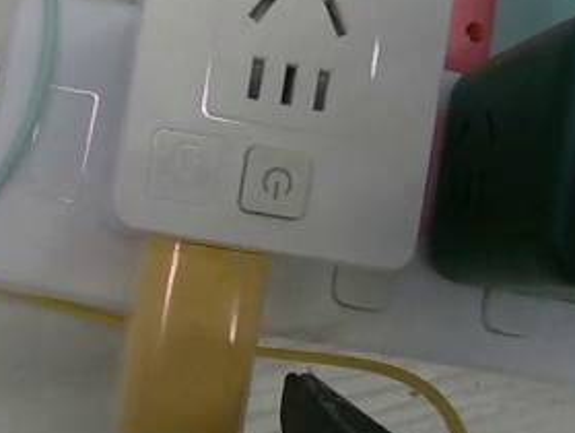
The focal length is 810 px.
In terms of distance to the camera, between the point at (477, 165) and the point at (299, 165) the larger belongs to the point at (477, 165).
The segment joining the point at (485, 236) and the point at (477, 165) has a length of 0.019 metres.
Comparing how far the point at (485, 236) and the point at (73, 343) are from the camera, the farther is the point at (73, 343).
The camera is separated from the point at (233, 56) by 0.155 metres.
